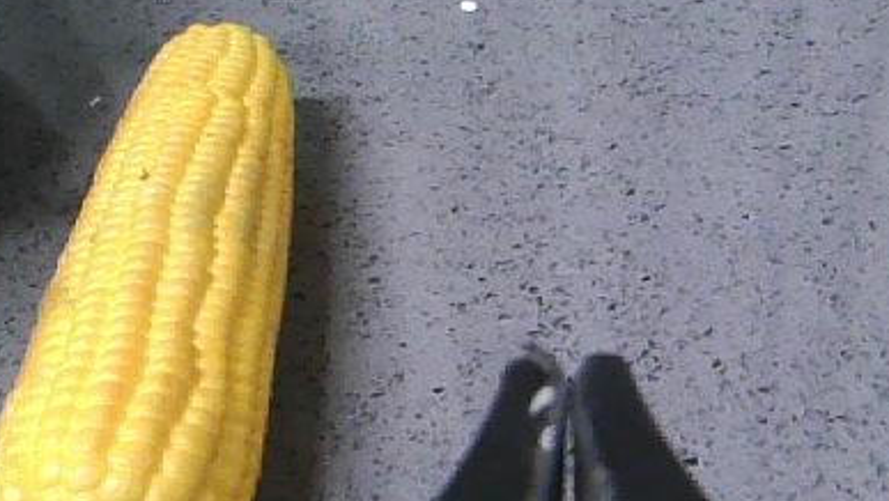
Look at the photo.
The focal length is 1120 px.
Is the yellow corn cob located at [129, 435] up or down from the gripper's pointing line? down
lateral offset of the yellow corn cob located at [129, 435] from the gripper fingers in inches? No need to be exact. 3 left
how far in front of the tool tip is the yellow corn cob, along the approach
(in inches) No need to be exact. 3
